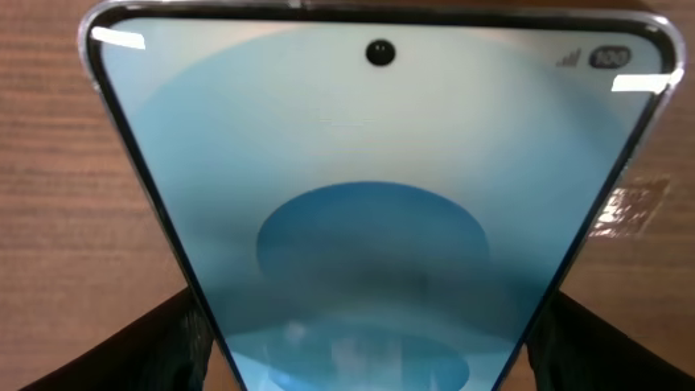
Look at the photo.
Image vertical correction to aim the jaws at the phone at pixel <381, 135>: Up.
